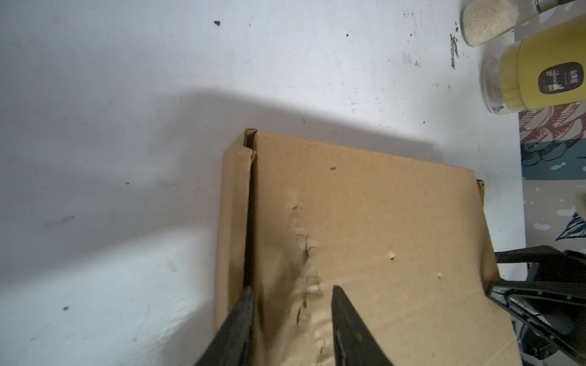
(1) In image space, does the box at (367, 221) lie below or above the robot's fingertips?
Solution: above
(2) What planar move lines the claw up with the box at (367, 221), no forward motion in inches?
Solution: right by 2.1, then up by 0.0
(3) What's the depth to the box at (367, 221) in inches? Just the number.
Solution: 5.5
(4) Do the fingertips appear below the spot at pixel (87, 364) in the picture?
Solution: no
